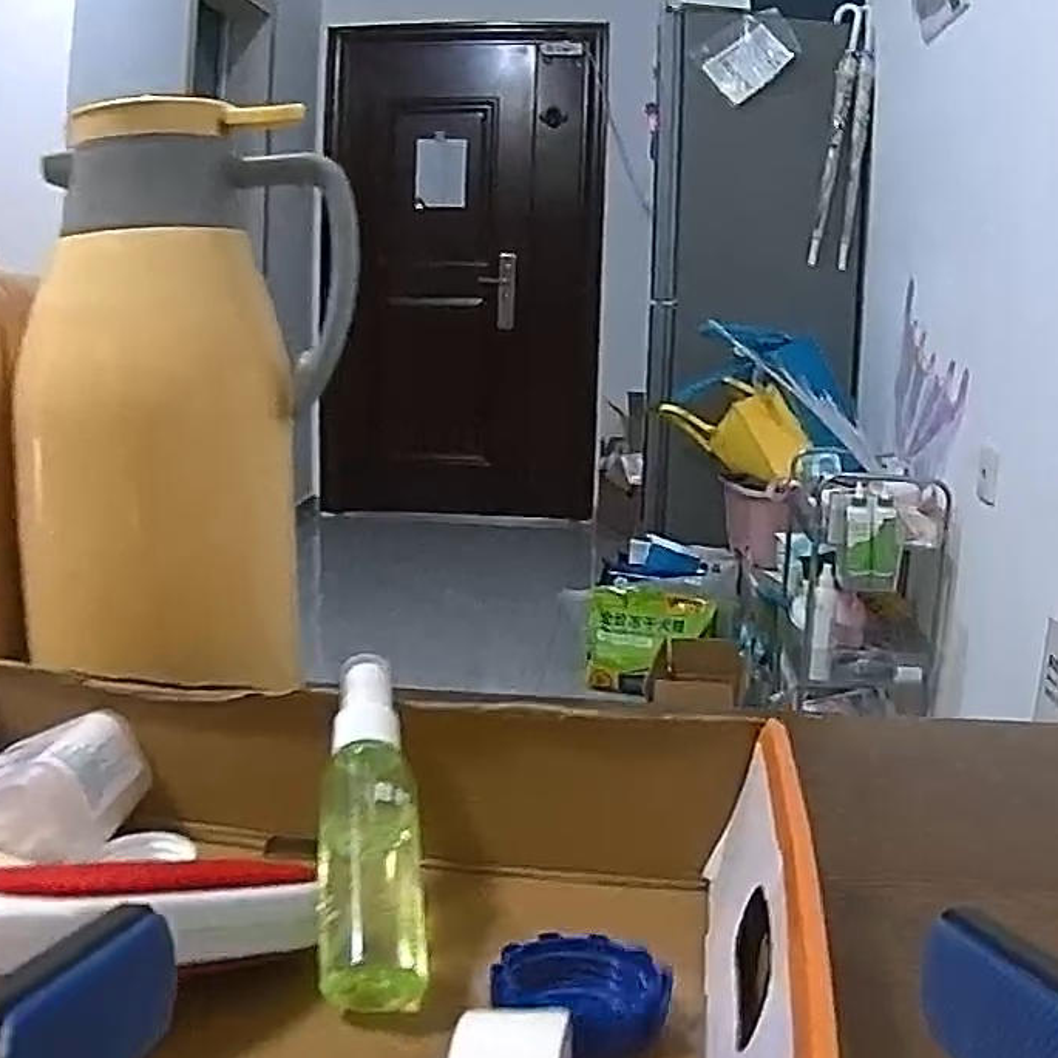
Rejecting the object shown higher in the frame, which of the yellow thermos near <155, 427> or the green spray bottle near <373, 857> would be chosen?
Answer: The green spray bottle
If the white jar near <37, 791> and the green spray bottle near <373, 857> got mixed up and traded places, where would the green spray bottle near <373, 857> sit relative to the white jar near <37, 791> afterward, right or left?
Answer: Left
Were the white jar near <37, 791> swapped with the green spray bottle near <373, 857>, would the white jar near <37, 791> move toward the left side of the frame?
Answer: No
